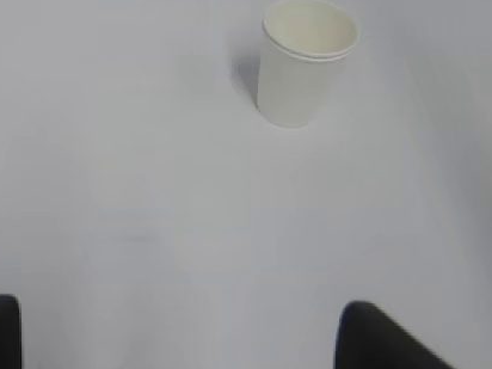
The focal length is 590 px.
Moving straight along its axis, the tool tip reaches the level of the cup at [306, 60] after 13 in.
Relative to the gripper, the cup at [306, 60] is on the right.
